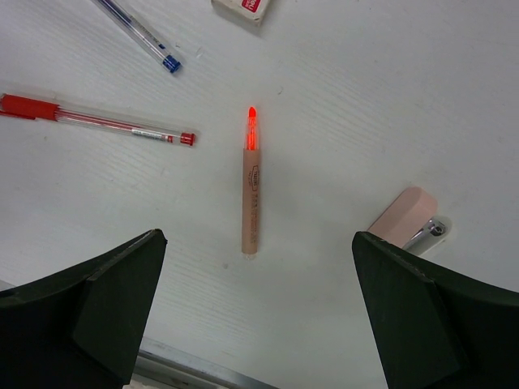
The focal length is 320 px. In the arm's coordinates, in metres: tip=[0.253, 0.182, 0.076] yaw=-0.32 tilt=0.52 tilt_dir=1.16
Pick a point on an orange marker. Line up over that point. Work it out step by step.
Orange marker: pixel (251, 150)
Where the gripper would land: (253, 190)
Offset right in the image ~ -0.001 m
Offset up in the image ~ 0.027 m
Image right, in the arm's axes = (cos(yaw), sin(yaw)) = (cos(-0.32), sin(-0.32)) = (0.949, -0.315)
Image up, in the arm's axes = (-sin(yaw), cos(yaw)) = (0.315, 0.949)
Move = offset right * image right + offset up * image up = -0.001 * (0.949, -0.315) + 0.027 * (0.315, 0.949) = (0.008, 0.026) m
Goal = tip + move = (0.253, 0.182) + (0.008, 0.026) = (0.261, 0.208) m
Length of the move = sqrt(0.008**2 + 0.026**2) = 0.027 m
Already lined up (within 0.02 m)? 0.027 >= 0.02, so no
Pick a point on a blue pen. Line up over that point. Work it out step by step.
Blue pen: pixel (125, 19)
Where the gripper would land: (253, 190)
Offset right in the image ~ -0.071 m
Offset up in the image ~ 0.103 m
Image right, in the arm's axes = (cos(yaw), sin(yaw)) = (cos(-0.32), sin(-0.32)) = (0.949, -0.315)
Image up, in the arm's axes = (-sin(yaw), cos(yaw)) = (0.315, 0.949)
Move = offset right * image right + offset up * image up = -0.071 * (0.949, -0.315) + 0.103 * (0.315, 0.949) = (-0.035, 0.120) m
Goal = tip + move = (0.253, 0.182) + (-0.035, 0.120) = (0.218, 0.302) m
Length of the move = sqrt((-0.035)**2 + 0.120**2) = 0.125 m
Already lined up (within 0.02 m)? 0.125 >= 0.02, so no
